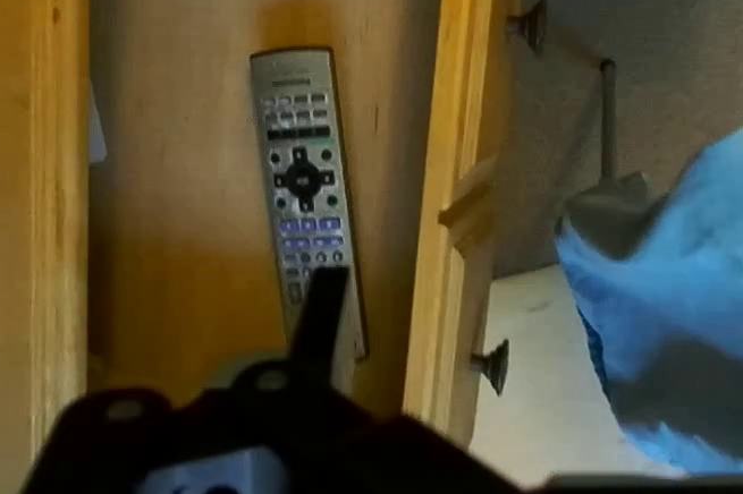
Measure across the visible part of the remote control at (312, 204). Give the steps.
Physical size ≈ 5.1 cm
Opposite edges: (268, 210), (348, 200)
Size in pixels = √((348 − 268)² + (210 − 200)²) = 81 px
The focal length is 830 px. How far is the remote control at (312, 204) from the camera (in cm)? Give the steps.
Depth = focal length × physical size ÷ size in pixels = 830 × 5.1 ÷ 81 = 52.3 cm
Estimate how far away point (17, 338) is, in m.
0.40
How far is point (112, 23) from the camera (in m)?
0.54
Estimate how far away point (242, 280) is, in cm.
55.0
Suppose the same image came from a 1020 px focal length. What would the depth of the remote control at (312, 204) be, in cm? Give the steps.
Depth = focal length × physical size ÷ size in pixels = 1020 × 5.1 ÷ 81 = 64.2 cm
